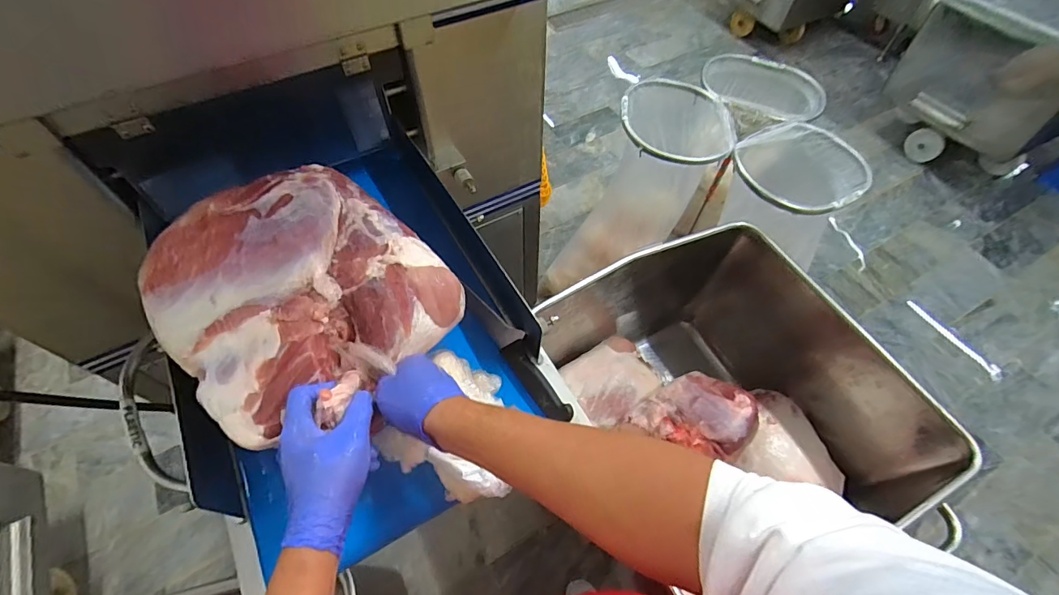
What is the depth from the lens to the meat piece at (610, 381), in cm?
123.3
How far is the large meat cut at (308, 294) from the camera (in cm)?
52.5
